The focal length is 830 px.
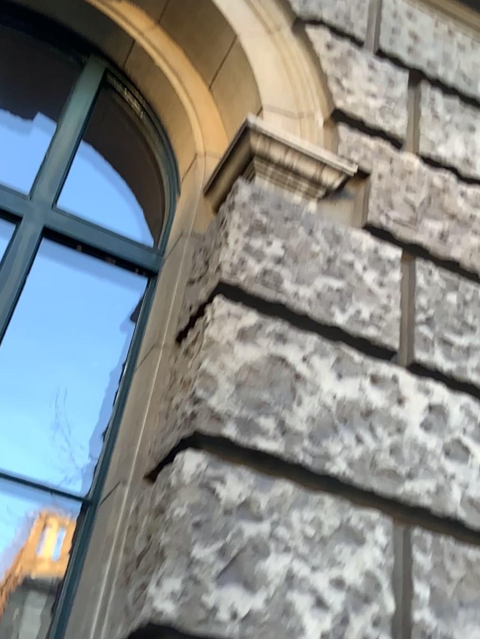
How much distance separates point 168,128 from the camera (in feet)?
11.6

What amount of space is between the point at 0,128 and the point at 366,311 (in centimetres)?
275

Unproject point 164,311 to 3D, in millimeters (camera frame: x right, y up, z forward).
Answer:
(-258, 28, 2819)

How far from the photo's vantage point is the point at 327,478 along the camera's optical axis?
7.35 ft

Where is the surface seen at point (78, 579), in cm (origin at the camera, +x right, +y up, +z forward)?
(-49, -78, 247)

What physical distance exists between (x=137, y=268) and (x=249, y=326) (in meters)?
0.97

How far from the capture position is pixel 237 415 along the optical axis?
2226 mm

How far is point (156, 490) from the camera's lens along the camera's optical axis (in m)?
2.12

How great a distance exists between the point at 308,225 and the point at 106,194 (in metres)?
2.38

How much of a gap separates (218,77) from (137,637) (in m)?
2.28

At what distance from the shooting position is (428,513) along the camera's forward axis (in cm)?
234

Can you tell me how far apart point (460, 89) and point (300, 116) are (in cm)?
90

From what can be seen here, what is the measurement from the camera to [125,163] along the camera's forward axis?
176 inches

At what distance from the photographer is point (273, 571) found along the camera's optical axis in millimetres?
2016

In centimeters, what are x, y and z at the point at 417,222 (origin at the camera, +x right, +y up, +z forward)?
(64, 35, 300)

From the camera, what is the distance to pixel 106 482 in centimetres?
258

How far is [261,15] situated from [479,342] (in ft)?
5.22

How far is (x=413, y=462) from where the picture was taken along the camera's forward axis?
7.87ft
